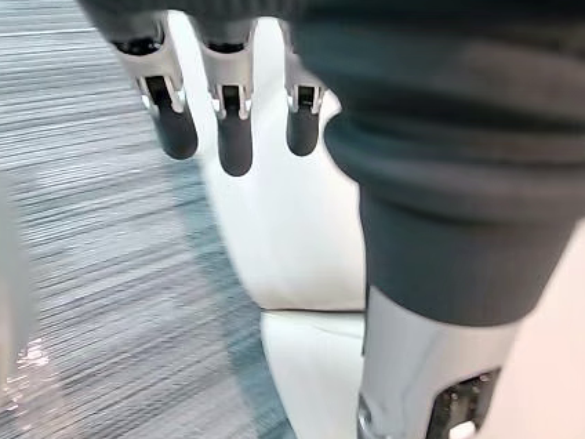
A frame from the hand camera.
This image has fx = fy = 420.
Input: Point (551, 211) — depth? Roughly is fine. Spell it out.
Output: Two inches
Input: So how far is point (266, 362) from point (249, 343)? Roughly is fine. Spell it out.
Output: Two inches
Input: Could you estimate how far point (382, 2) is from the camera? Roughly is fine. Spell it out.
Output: Two inches
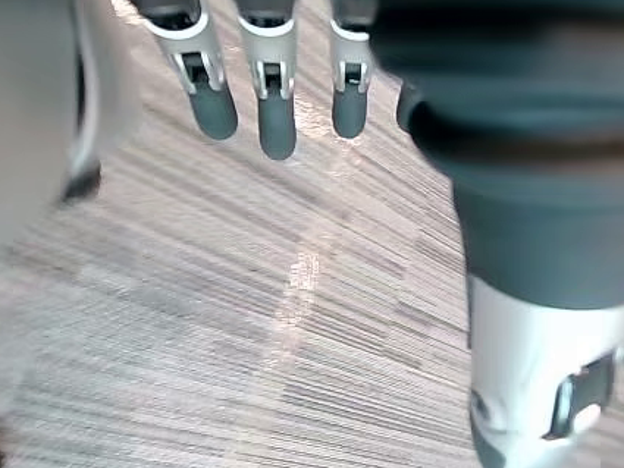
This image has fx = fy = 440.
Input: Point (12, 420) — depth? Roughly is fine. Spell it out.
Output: Twenty-one inches
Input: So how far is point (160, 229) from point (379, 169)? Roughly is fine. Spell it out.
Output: Fifteen inches
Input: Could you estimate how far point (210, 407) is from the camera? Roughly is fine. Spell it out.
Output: Twenty-five inches
